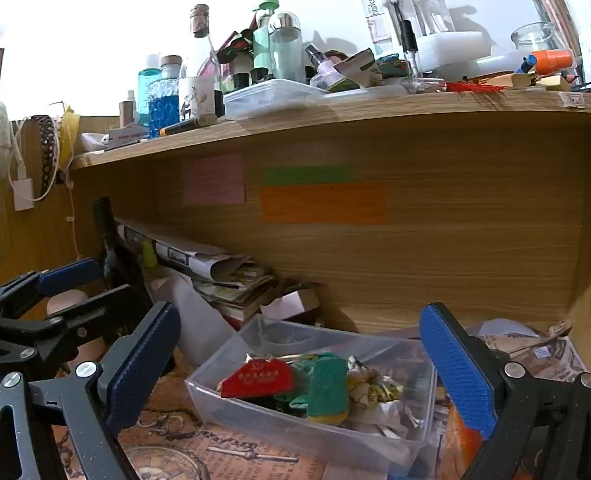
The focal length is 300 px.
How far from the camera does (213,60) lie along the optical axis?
11.77 inches

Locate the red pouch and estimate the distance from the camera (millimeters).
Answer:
(258, 378), 300 millimeters

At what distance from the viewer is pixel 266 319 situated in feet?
1.444

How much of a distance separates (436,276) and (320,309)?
19.9 centimetres

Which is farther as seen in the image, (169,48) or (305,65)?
(169,48)

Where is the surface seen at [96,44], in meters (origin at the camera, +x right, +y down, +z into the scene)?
(-0.585, -0.557, 0.603)

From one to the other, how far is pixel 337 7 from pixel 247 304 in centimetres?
49.2

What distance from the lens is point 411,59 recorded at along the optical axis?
0.601 feet

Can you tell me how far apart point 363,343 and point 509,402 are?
0.348 m

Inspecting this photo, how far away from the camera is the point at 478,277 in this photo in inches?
15.46

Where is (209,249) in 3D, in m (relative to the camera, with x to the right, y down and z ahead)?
(-0.141, 0.017, 0.486)

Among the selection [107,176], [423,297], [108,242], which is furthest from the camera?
[107,176]

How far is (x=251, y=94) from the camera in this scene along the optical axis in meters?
0.214

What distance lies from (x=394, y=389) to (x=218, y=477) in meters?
0.213

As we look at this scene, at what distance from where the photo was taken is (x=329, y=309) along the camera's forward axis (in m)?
0.512

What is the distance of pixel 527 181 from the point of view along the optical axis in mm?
325

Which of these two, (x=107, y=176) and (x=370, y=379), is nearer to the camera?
(x=370, y=379)

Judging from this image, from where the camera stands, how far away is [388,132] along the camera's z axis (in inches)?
14.42
